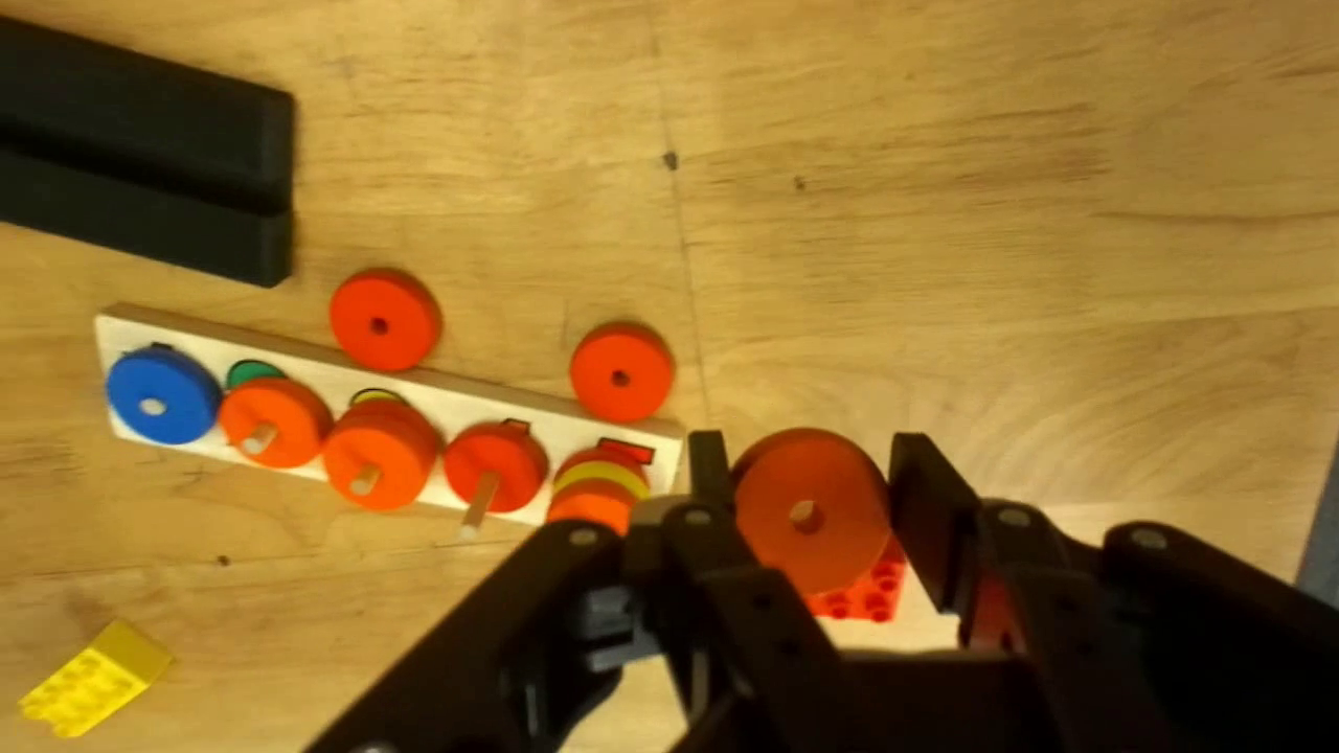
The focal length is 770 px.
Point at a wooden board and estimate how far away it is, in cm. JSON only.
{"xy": [457, 401], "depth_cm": 28.1}
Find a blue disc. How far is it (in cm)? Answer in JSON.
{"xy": [164, 395], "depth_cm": 27.5}
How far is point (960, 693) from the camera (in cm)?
9.0
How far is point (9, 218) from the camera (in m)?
0.254
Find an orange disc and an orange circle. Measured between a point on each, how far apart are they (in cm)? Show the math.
Orange disc: at (276, 419), depth ≈ 27.5 cm
Orange circle: at (383, 306), depth ≈ 26.7 cm
Offset in the image plane ≈ 5.7 cm
Depth offset = 27.5 − 26.7 = 0.8 cm
Distance = √(offset in the image plane² + depth offset²) = √(5.7² + 0.8²) = 5.8 cm
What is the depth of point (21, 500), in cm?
33.1
